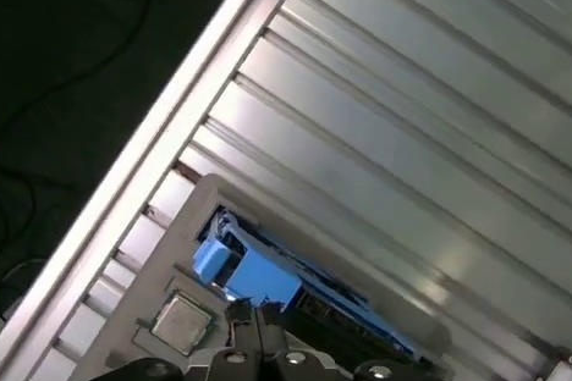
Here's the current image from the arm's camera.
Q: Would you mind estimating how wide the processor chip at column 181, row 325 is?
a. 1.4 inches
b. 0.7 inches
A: a
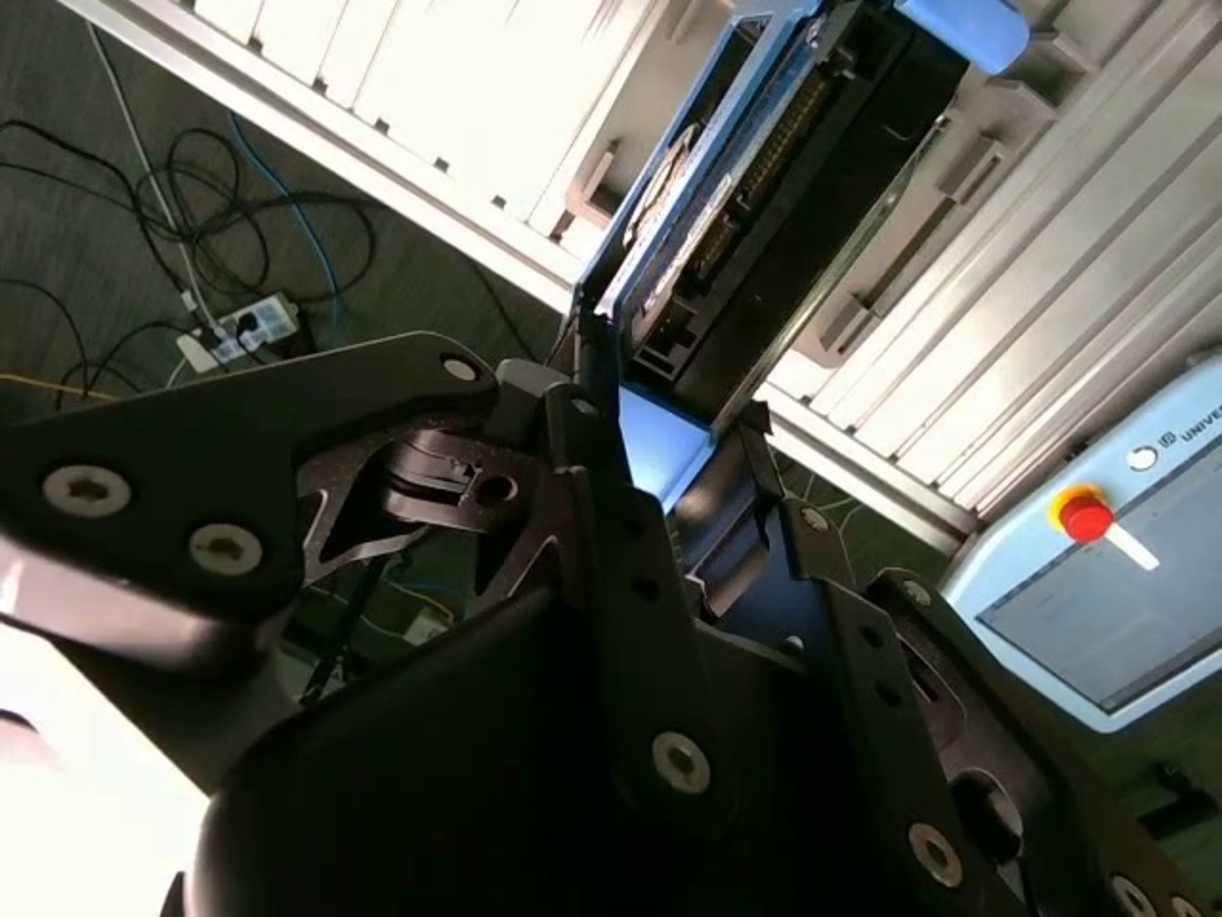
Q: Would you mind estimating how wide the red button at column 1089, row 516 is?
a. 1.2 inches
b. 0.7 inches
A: a
